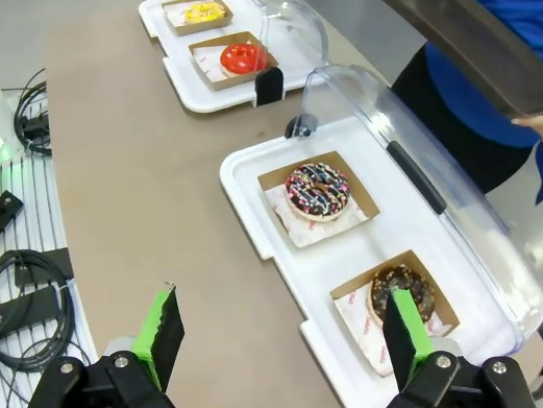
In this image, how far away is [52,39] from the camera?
763 mm

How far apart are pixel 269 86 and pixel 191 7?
0.35 meters

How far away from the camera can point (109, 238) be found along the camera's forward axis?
51.4cm

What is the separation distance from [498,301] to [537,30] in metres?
0.48

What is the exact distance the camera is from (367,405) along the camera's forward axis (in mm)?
410

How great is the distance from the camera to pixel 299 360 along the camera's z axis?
0.45 m

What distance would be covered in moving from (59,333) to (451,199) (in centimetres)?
62.2

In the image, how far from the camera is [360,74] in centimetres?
47.8

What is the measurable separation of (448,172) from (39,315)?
67.2 cm

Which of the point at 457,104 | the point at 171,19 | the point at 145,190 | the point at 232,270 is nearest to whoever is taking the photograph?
the point at 232,270

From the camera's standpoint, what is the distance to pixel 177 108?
660 mm

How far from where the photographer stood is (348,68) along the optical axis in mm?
482

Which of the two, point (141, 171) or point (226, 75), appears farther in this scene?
point (226, 75)

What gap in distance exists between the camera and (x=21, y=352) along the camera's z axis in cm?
53.0

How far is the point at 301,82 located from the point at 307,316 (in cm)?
43.6

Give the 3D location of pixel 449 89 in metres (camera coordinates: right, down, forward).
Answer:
(0.362, -0.231, 0.686)

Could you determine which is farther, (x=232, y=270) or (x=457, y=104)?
(x=457, y=104)

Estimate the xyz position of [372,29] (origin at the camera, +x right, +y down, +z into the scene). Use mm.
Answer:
(744, -1278, 2519)

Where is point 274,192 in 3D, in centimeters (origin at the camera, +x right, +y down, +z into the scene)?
(0.5, -1.7, 56.9)

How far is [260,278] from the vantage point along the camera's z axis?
1.658ft

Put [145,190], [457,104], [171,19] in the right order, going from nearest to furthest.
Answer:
1. [145,190]
2. [457,104]
3. [171,19]

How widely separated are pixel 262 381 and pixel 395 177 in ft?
1.27

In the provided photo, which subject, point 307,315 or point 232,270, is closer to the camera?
point 307,315
